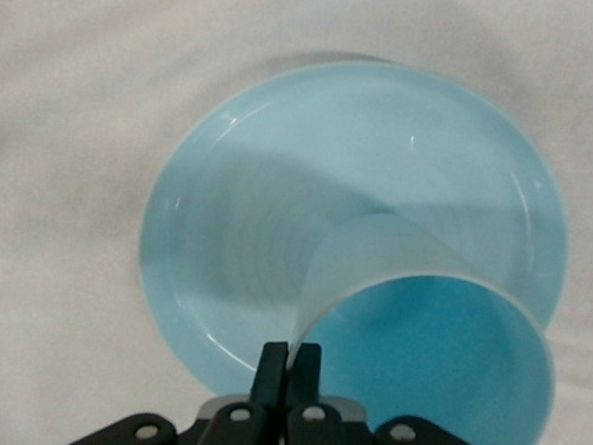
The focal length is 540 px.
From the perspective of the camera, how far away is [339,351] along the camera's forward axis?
227 millimetres

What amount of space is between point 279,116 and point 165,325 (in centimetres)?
12.2

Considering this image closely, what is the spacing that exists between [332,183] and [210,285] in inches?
3.02

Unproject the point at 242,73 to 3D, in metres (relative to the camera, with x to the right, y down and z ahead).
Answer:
(-0.022, -0.061, 0.217)

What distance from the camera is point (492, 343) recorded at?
0.633 feet

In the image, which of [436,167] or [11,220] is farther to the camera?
[11,220]

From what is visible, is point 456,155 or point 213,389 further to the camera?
point 213,389

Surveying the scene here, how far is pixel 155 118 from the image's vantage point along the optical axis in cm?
22.7

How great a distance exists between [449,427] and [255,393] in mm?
84

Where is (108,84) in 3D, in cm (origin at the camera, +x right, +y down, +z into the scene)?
(-7.8, -5.7, 22.2)

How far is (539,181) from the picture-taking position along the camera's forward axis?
0.23 metres

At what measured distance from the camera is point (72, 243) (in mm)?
256

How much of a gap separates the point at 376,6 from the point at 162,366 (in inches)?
8.06

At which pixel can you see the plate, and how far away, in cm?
[252,214], 24.0 cm

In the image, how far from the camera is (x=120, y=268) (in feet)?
0.85

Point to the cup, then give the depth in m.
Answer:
[430, 357], 0.214 m

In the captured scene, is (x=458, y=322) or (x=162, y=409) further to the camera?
(x=162, y=409)

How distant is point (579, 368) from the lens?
27.3 cm

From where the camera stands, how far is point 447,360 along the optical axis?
207 millimetres
